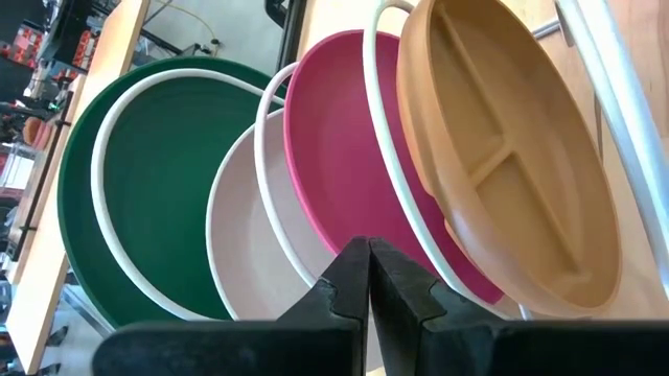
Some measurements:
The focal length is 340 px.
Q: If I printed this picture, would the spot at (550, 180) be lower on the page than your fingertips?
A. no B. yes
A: A
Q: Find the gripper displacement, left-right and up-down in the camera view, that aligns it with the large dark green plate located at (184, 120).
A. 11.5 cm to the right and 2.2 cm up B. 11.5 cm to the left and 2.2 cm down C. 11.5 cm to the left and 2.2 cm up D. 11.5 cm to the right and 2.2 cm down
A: C
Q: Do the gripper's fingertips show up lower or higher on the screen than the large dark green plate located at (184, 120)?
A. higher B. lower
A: B
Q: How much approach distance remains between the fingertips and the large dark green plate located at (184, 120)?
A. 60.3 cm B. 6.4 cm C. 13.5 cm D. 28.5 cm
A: C
